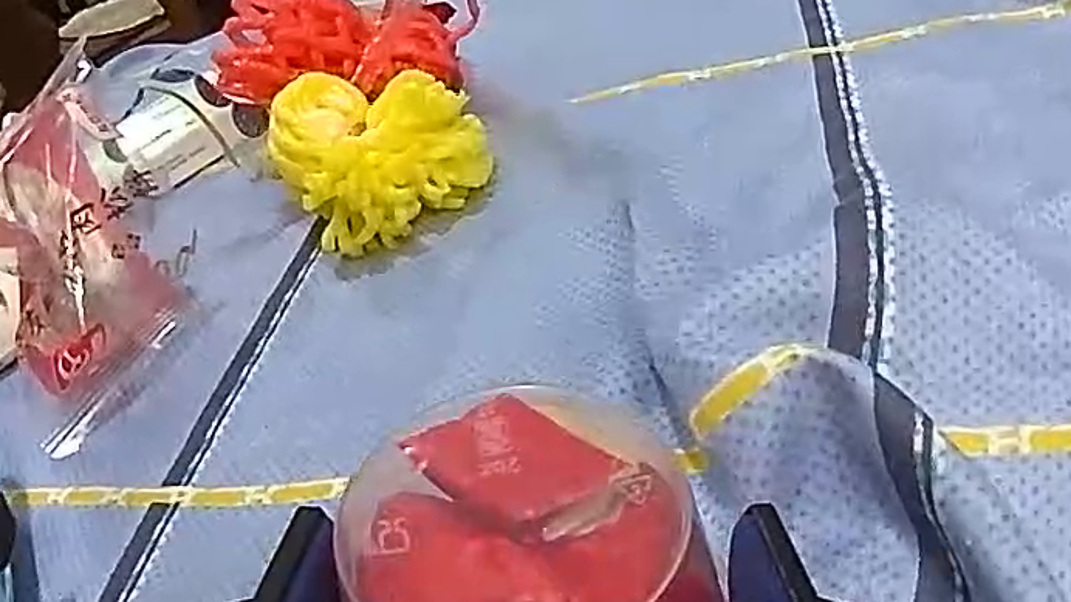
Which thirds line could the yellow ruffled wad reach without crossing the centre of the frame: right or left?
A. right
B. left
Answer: B. left
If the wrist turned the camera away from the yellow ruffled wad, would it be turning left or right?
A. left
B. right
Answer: B. right
